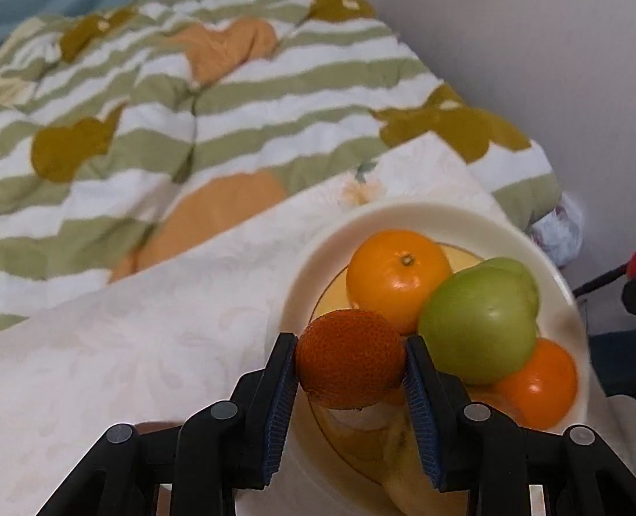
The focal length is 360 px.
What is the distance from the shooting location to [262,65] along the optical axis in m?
0.61

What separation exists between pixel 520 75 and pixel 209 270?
0.74m

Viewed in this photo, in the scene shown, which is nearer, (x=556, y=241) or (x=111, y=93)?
(x=111, y=93)

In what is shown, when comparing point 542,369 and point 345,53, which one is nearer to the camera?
point 542,369

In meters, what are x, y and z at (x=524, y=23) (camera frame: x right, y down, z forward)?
(0.411, -0.488, 0.527)

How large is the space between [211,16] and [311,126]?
19.52 inches

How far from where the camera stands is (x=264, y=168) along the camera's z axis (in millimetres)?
444

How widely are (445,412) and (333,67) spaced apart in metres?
0.67

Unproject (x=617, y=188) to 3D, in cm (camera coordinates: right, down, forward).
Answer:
(56.1, -13.2, 49.0)

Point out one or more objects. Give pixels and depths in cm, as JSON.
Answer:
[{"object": "green apple", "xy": [480, 321], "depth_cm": 12.9}, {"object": "cream plate", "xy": [412, 214], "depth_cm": 21.8}, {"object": "mandarin", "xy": [348, 356], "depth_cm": 9.8}]

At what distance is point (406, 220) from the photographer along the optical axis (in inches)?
8.62

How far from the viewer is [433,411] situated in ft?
0.25

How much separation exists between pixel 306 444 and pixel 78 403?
14.1 cm

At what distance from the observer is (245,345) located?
19.9cm

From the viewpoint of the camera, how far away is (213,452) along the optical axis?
6.4 cm

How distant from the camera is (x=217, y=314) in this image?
0.673ft

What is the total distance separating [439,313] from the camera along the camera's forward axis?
0.461 feet

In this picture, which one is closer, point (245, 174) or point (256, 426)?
point (256, 426)
